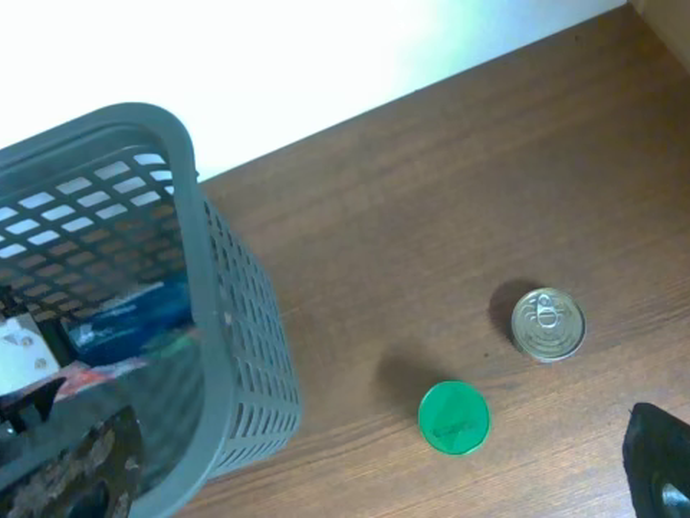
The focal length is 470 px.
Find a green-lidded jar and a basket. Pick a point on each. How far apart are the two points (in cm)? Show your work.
Green-lidded jar: at (453, 405), depth ≈ 43.0 cm
Basket: at (76, 216), depth ≈ 43.8 cm
Offset in the image plane ≈ 39.6 cm
Depth offset = 43.8 − 43.0 = 0.8 cm
Total distance = √(offset in the image plane² + depth offset²) = √(39.6² + 0.8²) = 39.6 cm
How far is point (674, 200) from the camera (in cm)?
54.9
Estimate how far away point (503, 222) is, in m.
0.575
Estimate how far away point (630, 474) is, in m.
0.089
